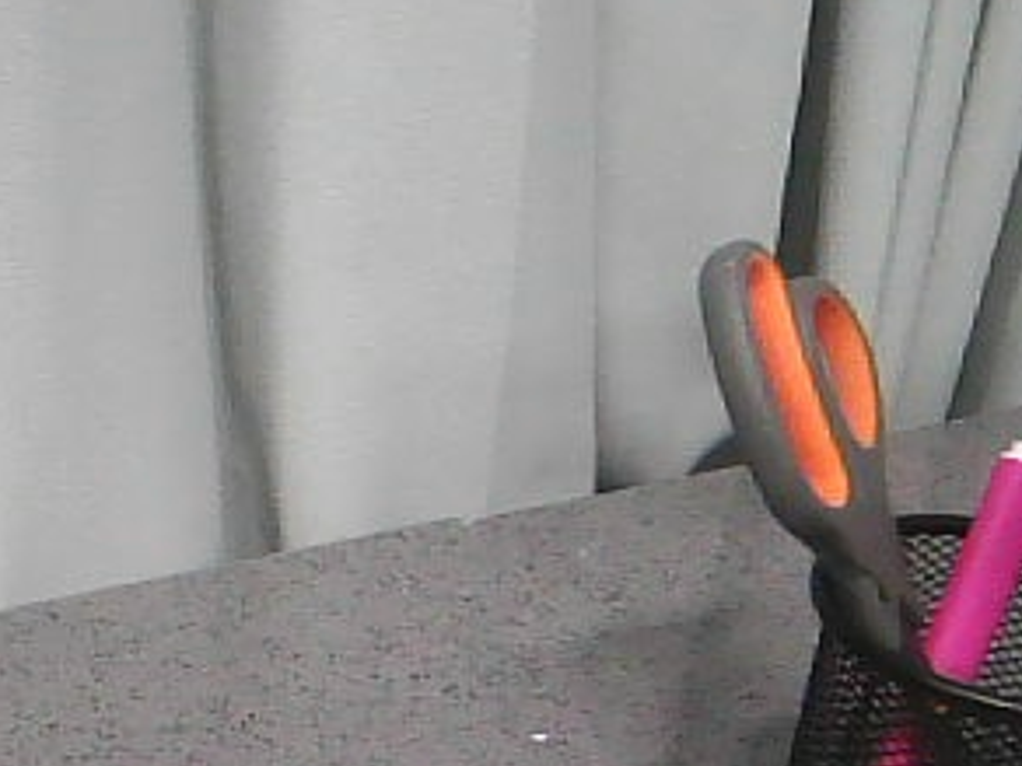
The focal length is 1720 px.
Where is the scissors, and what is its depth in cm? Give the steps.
Location: (789, 344)
Endpoints: (755, 246), (889, 648)
Size in pixels = √((889 - 755)² + (648 - 246)²) = 424 px
Actual size ≈ 9.7 cm
Depth = focal length × actual size / size in pixels = 1720 × 9.7 / 424 = 39.3 cm
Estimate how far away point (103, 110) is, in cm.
49.6
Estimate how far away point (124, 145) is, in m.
0.508
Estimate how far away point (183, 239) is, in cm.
53.9
